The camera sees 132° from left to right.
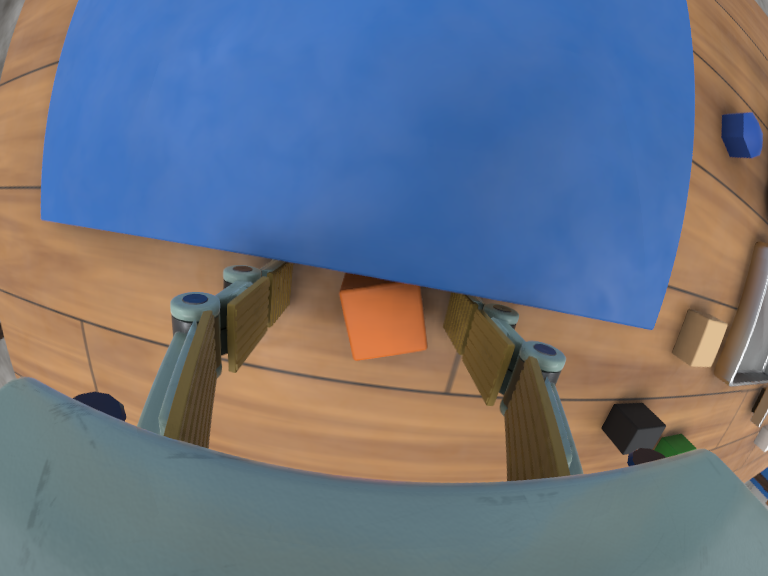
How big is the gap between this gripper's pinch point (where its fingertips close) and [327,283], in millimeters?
35

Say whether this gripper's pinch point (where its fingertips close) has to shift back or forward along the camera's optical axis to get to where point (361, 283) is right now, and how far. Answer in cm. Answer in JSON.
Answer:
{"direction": "back", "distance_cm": 2.0}

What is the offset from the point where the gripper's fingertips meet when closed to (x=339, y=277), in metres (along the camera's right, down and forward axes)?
(-0.020, -0.016, 0.015)

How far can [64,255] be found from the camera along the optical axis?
7.82 inches

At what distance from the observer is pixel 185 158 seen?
14.9 centimetres

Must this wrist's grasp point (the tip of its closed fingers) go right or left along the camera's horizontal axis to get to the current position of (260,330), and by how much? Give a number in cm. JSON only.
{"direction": "left", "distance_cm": 5.4}

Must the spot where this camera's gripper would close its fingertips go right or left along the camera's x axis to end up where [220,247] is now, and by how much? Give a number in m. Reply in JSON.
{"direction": "left", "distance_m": 0.078}

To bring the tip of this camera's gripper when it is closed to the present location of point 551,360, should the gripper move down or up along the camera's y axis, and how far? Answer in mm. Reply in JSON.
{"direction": "down", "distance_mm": 20}

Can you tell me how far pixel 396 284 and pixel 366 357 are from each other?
0.150ft

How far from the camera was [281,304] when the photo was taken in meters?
0.197

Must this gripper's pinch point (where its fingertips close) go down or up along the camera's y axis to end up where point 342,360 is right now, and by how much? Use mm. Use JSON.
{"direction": "down", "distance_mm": 42}

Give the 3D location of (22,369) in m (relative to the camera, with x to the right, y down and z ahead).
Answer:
(-0.461, 0.104, 0.233)

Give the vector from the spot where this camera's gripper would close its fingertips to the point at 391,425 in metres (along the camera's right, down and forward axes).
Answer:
(0.014, 0.101, 0.052)

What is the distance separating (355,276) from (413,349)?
0.055m

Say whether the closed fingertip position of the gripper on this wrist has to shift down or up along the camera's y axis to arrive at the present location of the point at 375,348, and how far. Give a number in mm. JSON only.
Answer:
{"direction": "down", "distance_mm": 24}

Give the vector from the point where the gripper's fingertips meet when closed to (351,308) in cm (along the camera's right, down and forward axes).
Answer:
(-0.9, 0.1, -2.4)

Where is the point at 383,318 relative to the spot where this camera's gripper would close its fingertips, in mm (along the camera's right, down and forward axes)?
(8, 7, -22)

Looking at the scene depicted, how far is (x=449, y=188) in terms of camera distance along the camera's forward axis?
142mm

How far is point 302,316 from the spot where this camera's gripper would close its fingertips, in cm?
5.3

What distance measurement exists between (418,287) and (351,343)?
4.8 cm
